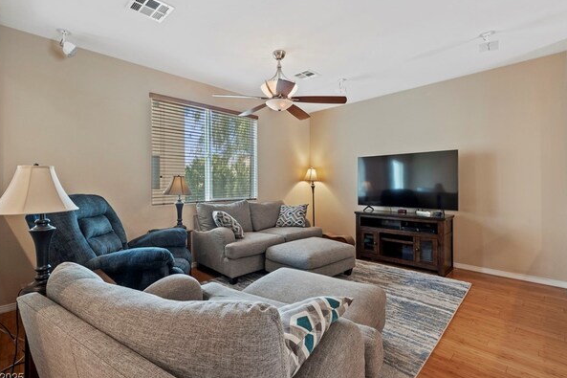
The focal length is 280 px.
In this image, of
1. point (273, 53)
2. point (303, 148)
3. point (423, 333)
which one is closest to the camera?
point (423, 333)

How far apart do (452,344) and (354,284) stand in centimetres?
85

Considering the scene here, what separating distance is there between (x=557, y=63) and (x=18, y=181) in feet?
16.2

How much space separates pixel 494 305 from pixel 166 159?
396 centimetres

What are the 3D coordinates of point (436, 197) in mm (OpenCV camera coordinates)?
(2065, 113, 3828)

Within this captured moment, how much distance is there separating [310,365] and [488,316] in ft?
8.01

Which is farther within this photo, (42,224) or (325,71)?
(325,71)

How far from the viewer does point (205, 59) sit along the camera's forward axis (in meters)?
3.22

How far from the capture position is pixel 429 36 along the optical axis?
282 centimetres

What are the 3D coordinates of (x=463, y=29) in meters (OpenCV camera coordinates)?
(1.71, -1.53, 2.69)

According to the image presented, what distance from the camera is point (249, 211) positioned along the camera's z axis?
13.6 ft

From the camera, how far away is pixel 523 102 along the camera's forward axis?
11.3ft

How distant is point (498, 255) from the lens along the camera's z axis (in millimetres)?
3628

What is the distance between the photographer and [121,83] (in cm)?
320

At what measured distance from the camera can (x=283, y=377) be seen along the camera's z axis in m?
0.65

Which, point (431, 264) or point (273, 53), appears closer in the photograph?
point (273, 53)

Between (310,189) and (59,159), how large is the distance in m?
4.10

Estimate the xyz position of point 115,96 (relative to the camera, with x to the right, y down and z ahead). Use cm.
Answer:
(-194, -107, 314)

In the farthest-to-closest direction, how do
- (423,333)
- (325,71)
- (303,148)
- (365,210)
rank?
(303,148), (365,210), (325,71), (423,333)

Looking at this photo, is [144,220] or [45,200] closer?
[45,200]

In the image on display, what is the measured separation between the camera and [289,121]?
5.26m

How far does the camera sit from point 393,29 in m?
2.66

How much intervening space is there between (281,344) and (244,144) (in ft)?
13.5
